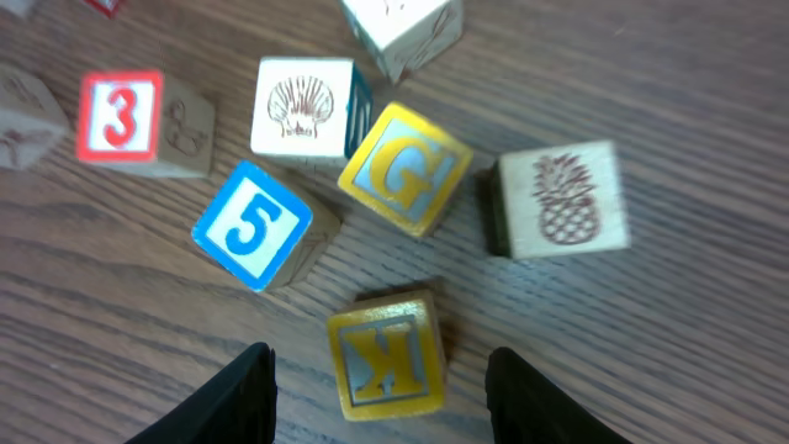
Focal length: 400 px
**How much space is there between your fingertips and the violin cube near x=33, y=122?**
0.168 m

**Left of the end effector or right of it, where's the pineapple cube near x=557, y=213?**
Right

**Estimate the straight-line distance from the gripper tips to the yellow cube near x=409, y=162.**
0.055 m

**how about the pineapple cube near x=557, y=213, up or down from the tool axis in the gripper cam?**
Up

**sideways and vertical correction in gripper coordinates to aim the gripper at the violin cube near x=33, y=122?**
0.140 m left, 0.042 m up

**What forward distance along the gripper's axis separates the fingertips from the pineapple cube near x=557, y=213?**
0.026 m

